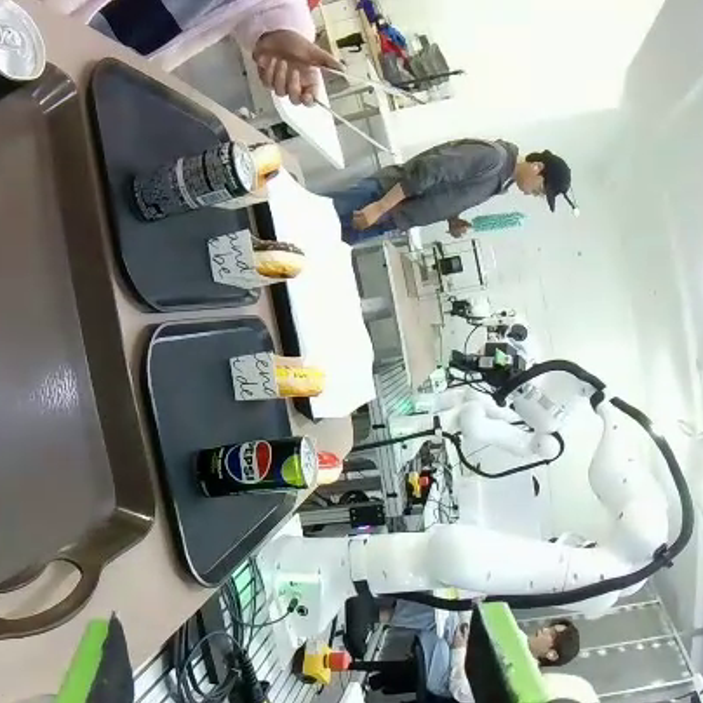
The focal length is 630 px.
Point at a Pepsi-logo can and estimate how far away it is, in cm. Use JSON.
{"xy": [256, 463], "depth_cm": 61.1}
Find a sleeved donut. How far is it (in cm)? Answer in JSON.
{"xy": [263, 261], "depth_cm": 73.0}
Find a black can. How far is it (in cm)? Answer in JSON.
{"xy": [197, 180], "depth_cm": 54.2}
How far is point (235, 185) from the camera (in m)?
0.535
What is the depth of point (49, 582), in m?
0.402
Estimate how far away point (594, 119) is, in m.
3.860
